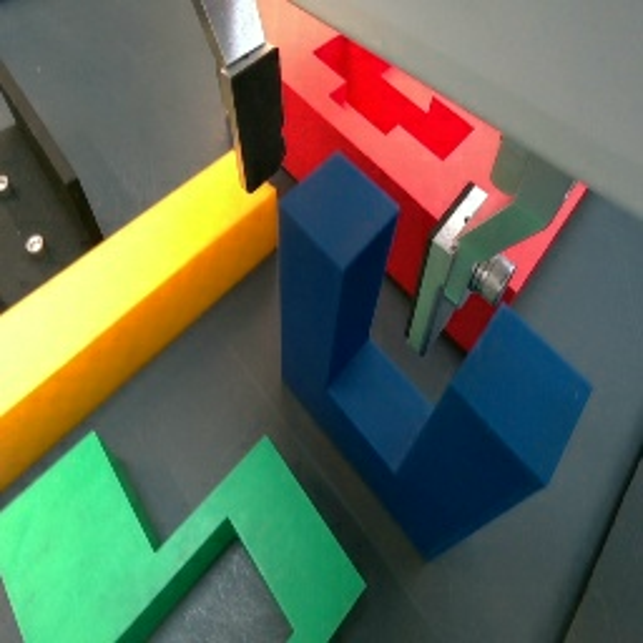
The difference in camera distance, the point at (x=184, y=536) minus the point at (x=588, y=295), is -10 cm.
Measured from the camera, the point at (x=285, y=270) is 15 cm away.
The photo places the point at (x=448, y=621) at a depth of 17 cm.
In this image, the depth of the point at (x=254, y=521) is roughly 16 cm.
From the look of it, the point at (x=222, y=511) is 16 cm from the camera.
